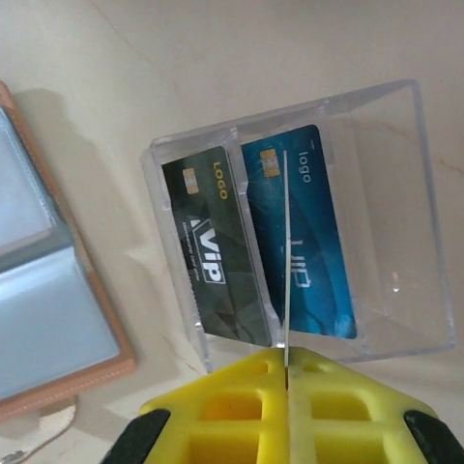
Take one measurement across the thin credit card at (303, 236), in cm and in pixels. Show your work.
True size: about 3.3 cm
Opposite edges: (259, 245), (337, 230)
Size in the image = sqrt((337 - 259)^2 + (245 - 230)^2) = 79 px
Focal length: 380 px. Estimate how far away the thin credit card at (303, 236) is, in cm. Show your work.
Distance from the camera = focal length * true size / size in the image = 380 * 3.3 / 79 = 15.9 cm
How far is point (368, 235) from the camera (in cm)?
20.2
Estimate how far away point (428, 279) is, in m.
0.208
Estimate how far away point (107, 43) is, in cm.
18.2
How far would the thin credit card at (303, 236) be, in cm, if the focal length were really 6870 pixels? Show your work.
Distance from the camera = focal length * true size / size in the image = 6870 * 3.3 / 79 = 287.0 cm
